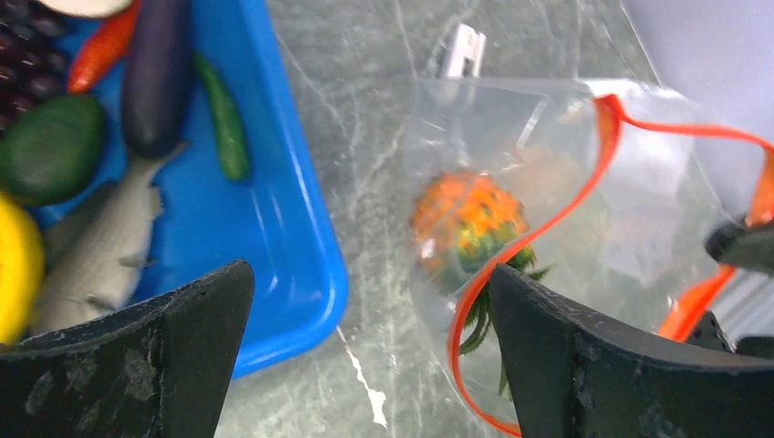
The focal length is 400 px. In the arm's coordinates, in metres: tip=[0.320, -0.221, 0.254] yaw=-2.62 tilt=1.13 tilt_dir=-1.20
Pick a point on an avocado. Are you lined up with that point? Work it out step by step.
Avocado: at (52, 145)
Spot straight below the gripper: (318, 286)
Offset right in the image: about -0.190 m
Offset up in the image: about 0.099 m
Image right, in the arm's axes = (cos(yaw), sin(yaw)) = (cos(-2.62), sin(-2.62)) = (-0.867, -0.498)
Image up, in the arm's axes = (-sin(yaw), cos(yaw)) = (0.498, -0.867)
Move = offset right * image right + offset up * image up = -0.190 * (-0.867, -0.498) + 0.099 * (0.498, -0.867) = (0.214, 0.009) m
Goal = tip + move = (0.320, -0.221) + (0.214, 0.009) = (0.534, -0.212) m
Distance to move = sqrt(0.214^2 + 0.009^2) = 0.214 m
Lined up (within 0.02 m)? 0.214 >= 0.02, so no
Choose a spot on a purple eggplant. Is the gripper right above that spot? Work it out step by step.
Purple eggplant: at (157, 73)
Spot straight below the gripper: (318, 286)
Offset right in the image: about -0.131 m
Offset up in the image: about 0.171 m
Image right, in the arm's axes = (cos(yaw), sin(yaw)) = (cos(-2.62), sin(-2.62)) = (-0.867, -0.498)
Image up, in the arm's axes = (-sin(yaw), cos(yaw)) = (0.498, -0.867)
Move = offset right * image right + offset up * image up = -0.131 * (-0.867, -0.498) + 0.171 * (0.498, -0.867) = (0.199, -0.083) m
Goal = tip + move = (0.320, -0.221) + (0.199, -0.083) = (0.519, -0.304) m
Distance to move = sqrt(0.199^2 + (-0.083)^2) = 0.216 m
Lined up (within 0.02 m)? 0.216 >= 0.02, so no
